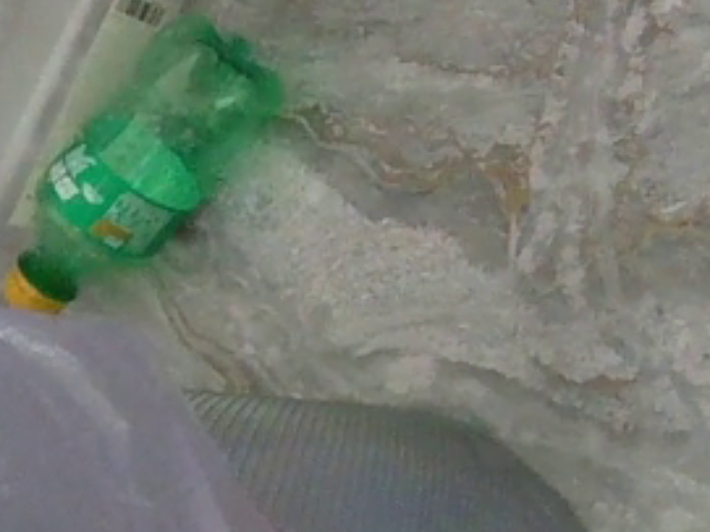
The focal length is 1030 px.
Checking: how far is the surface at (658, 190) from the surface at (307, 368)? 16.8cm
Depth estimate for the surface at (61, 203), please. The surface at (61, 203) sits about 45.1cm away.
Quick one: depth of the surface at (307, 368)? Estimated at 44.5cm.
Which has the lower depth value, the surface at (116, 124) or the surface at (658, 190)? That's the surface at (658, 190).
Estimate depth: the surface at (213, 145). I'd say 45.0cm.
